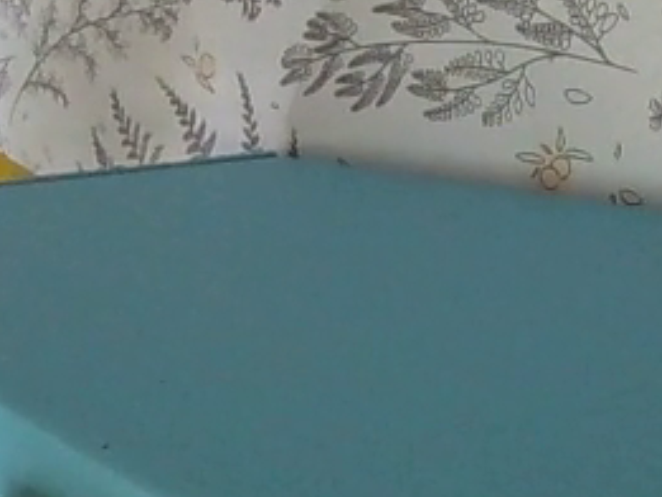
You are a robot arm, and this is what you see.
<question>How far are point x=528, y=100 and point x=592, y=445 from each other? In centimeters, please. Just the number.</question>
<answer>13.1</answer>
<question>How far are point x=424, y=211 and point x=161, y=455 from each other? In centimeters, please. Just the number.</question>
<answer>10.4</answer>
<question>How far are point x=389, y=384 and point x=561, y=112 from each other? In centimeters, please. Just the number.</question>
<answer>11.4</answer>
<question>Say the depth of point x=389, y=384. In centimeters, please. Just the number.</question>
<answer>10.3</answer>
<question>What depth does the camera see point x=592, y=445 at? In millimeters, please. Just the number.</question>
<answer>88</answer>
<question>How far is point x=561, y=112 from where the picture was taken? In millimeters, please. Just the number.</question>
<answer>201</answer>
